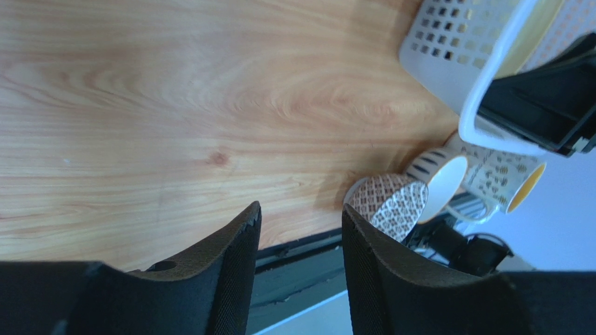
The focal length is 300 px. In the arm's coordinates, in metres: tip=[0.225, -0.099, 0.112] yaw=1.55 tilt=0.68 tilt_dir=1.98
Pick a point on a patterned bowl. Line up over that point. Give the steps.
Patterned bowl: pixel (392, 202)
Spot straight below the gripper: (215, 127)
Error right in the image: about 0.151 m
Error up in the image: about -0.105 m
Image right, in the arm's axes = (cos(yaw), sin(yaw)) = (cos(1.55), sin(1.55)) = (0.021, 1.000)
Image up, in the arm's axes = (-sin(yaw), cos(yaw)) = (-1.000, 0.021)
Move = error right * image right + error up * image up = 0.151 * (0.021, 1.000) + (-0.105) * (-1.000, 0.021) = (0.108, 0.149) m
Target = tip + move = (0.225, -0.099) + (0.108, 0.149) = (0.333, 0.050) m
Distance to move = sqrt(0.108^2 + 0.149^2) = 0.184 m
Lined up before moving (within 0.02 m)? 0.184 >= 0.02, so no
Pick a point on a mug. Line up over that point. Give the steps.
Mug: pixel (503, 177)
Spot straight below the gripper: (215, 127)
Error right in the image: about 0.345 m
Error up in the image: about -0.135 m
Image right, in the arm's axes = (cos(yaw), sin(yaw)) = (cos(1.55), sin(1.55)) = (0.021, 1.000)
Image up, in the arm's axes = (-sin(yaw), cos(yaw)) = (-1.000, 0.021)
Move = error right * image right + error up * image up = 0.345 * (0.021, 1.000) + (-0.135) * (-1.000, 0.021) = (0.142, 0.342) m
Target = tip + move = (0.225, -0.099) + (0.142, 0.342) = (0.367, 0.243) m
Distance to move = sqrt(0.142^2 + 0.342^2) = 0.370 m
Lined up before moving (within 0.02 m)? 0.370 >= 0.02, so no
